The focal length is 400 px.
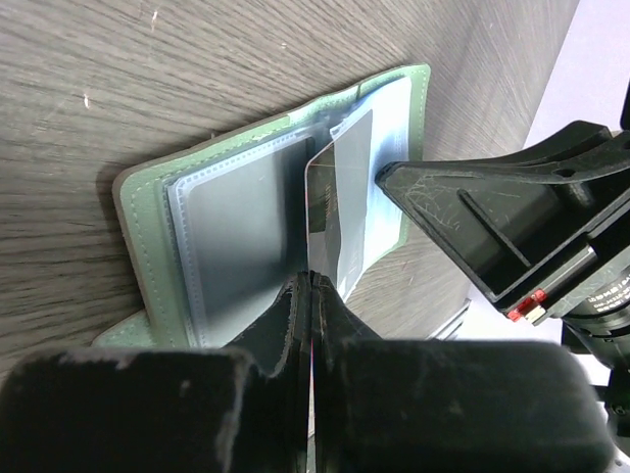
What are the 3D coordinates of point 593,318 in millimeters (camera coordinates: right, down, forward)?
(146, 43, 207)

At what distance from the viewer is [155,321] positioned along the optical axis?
0.367 ft

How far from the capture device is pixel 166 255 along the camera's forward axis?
10.5 centimetres

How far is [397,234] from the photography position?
9.36 inches

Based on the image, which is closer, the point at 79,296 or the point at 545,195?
the point at 79,296

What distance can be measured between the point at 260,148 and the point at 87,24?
55mm

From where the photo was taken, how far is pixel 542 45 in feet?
1.44

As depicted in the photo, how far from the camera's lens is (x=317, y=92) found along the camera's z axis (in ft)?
0.46

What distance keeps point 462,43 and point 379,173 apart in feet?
0.38

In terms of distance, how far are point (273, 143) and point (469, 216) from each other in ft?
0.34

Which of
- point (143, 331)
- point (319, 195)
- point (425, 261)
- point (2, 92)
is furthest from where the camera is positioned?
point (425, 261)

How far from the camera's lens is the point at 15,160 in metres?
0.07

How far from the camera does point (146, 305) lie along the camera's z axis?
0.357 feet

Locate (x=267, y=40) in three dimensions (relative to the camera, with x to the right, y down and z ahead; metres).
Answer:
(-0.014, -0.056, 0.113)

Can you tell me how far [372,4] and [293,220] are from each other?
86 millimetres

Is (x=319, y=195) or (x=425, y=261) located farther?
(x=425, y=261)

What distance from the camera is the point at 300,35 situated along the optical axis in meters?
0.12

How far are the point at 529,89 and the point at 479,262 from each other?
37.1 centimetres

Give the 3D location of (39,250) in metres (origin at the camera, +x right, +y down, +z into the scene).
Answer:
(-0.057, 0.003, 0.082)

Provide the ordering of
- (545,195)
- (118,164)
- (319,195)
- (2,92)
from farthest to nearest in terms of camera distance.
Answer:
1. (545,195)
2. (319,195)
3. (118,164)
4. (2,92)

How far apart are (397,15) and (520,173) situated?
0.09 m

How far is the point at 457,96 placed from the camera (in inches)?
10.41
